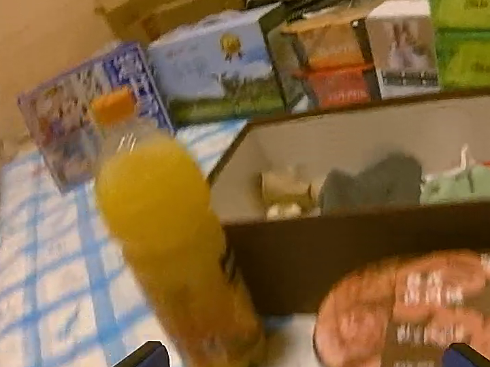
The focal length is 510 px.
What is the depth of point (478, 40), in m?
0.614
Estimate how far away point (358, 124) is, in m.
0.631
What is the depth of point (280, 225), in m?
0.434
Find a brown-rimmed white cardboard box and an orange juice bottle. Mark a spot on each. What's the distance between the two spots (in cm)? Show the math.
Brown-rimmed white cardboard box: at (290, 259), depth ≈ 45.7 cm
Orange juice bottle: at (150, 185), depth ≈ 35.9 cm
Difference across the image ≈ 11.6 cm
Depth difference = 45.7 - 35.9 = 9.8 cm
Distance = √(difference across the image² + depth difference²) = √(11.6² + 9.8²) = 15.2 cm
